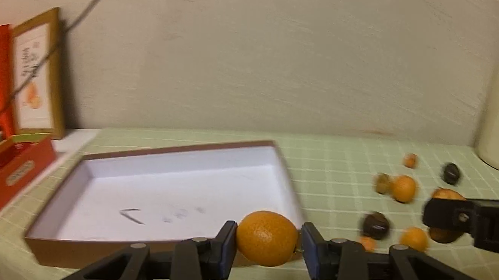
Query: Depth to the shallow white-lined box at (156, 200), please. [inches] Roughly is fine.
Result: roughly 15 in
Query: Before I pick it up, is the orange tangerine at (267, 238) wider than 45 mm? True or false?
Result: false
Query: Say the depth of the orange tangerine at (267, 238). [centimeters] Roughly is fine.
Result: roughly 14 cm
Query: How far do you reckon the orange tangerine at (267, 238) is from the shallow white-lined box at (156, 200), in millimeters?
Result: roughly 283 mm
